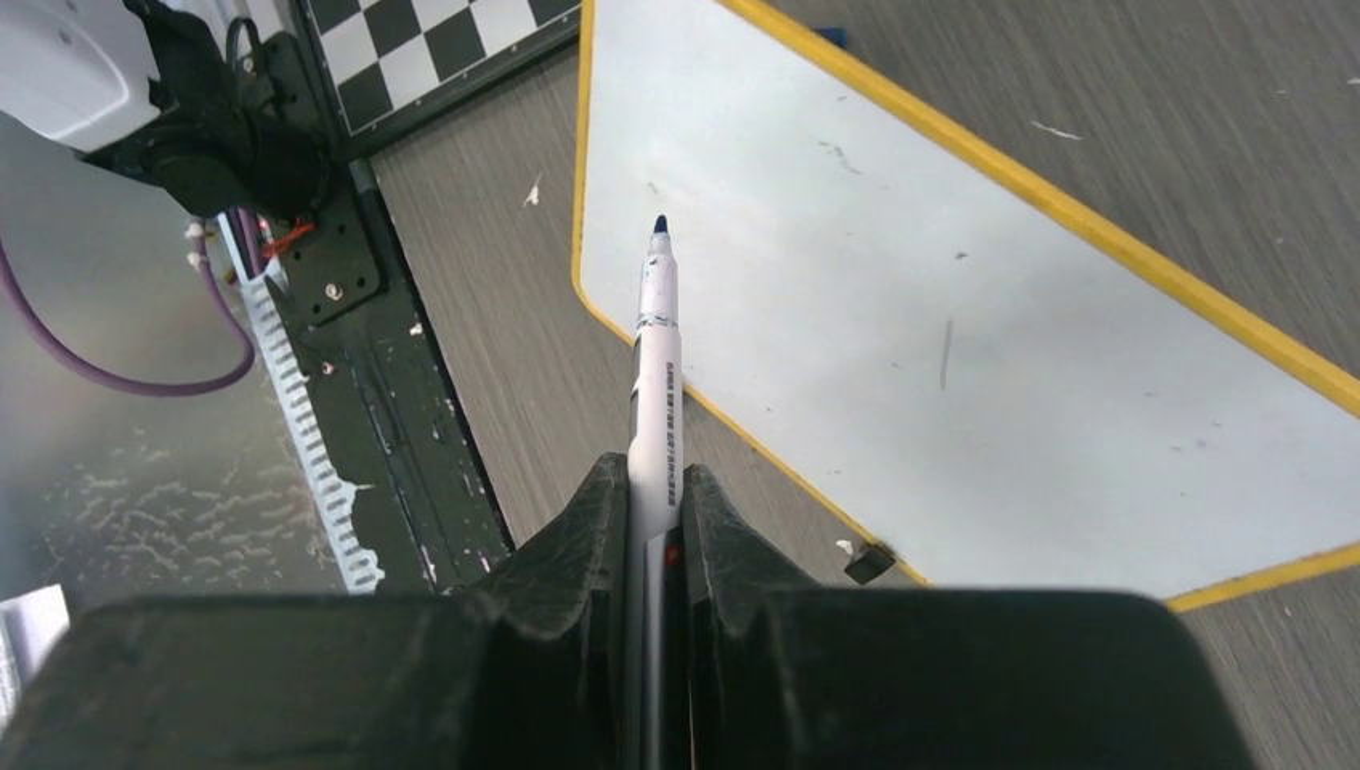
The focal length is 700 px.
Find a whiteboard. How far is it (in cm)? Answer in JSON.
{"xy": [998, 400], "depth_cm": 24.1}
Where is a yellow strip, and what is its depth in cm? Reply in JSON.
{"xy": [1092, 228], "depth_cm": 18.1}
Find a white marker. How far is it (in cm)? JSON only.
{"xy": [653, 581], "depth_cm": 10.8}
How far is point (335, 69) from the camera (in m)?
0.45
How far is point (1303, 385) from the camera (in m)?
0.17
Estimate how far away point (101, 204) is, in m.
0.54
